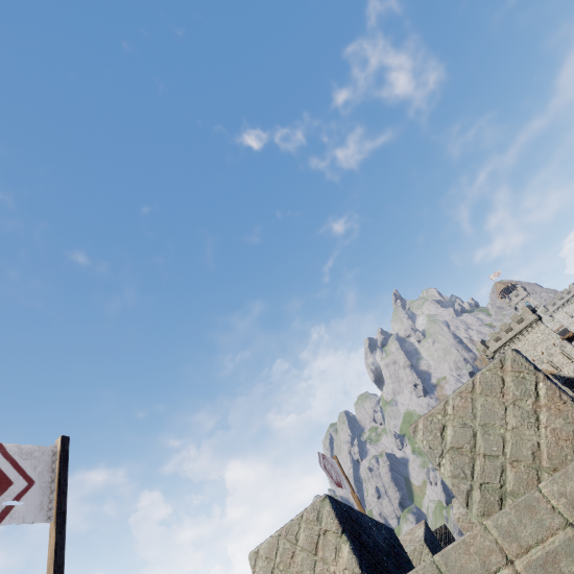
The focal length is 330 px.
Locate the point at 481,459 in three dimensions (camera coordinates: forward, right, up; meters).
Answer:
(2.92, 1.81, -1.61)

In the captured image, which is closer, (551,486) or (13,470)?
(551,486)

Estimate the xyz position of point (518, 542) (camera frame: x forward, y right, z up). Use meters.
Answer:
(2.35, 1.76, -1.94)

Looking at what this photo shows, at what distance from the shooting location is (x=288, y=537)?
3.71 m

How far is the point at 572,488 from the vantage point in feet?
7.52

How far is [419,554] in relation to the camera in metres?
10.0

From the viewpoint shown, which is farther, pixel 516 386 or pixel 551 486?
pixel 516 386

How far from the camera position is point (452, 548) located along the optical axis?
2.57 meters

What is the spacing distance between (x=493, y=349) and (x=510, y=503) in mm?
68295

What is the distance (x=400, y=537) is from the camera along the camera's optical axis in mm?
11399

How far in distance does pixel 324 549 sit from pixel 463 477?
170 cm

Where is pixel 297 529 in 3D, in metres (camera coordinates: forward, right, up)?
(3.69, 0.14, -2.79)

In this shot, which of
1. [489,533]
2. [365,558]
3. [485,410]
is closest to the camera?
[489,533]

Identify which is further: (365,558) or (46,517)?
(46,517)

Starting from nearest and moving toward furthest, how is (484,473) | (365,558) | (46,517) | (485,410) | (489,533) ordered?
(489,533)
(484,473)
(485,410)
(365,558)
(46,517)

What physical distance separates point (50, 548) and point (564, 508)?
23.7ft

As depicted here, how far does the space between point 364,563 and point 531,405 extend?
228 centimetres

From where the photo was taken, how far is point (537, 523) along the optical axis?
2.33m

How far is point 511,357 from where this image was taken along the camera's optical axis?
3106 millimetres

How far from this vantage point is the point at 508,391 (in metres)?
3.01

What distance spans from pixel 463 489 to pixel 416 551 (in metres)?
10.1

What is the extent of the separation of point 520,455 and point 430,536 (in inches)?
426

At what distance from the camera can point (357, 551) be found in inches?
130
